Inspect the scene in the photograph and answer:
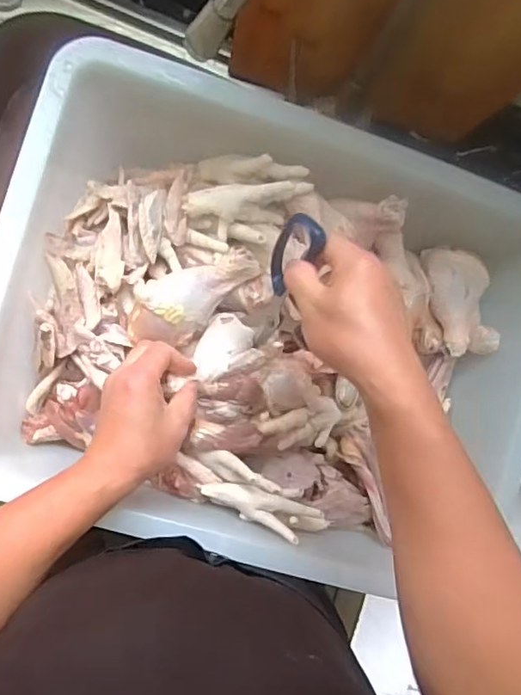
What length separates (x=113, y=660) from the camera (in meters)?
0.256

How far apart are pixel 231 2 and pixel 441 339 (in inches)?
14.62

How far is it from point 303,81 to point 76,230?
26.3 cm

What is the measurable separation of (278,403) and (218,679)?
294 millimetres

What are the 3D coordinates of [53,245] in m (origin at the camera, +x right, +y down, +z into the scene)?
(-0.186, -0.090, 0.503)

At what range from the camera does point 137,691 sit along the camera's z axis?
24.1 centimetres

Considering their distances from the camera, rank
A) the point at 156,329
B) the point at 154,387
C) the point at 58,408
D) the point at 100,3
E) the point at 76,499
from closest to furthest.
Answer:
the point at 76,499 < the point at 154,387 < the point at 156,329 < the point at 58,408 < the point at 100,3

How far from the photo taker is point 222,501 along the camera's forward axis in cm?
50.0

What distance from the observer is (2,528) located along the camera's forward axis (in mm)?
357

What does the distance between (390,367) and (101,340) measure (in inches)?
10.99

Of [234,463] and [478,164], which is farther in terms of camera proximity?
[478,164]

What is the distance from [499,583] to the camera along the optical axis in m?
0.320

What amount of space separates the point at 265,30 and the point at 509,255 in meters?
0.317

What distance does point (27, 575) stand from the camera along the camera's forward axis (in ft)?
1.152

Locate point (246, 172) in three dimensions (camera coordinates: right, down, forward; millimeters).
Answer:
(-14, -157, 528)

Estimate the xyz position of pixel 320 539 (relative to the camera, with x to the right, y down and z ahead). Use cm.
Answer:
(5.8, 19.1, 54.5)

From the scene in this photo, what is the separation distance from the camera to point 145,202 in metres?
0.510

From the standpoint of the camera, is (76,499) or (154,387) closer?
(76,499)

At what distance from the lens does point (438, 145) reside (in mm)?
688

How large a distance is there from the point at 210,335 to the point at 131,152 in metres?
0.212

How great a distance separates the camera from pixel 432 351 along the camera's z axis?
1.978 ft

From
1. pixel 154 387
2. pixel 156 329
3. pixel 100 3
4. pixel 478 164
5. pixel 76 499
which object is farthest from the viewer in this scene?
pixel 478 164
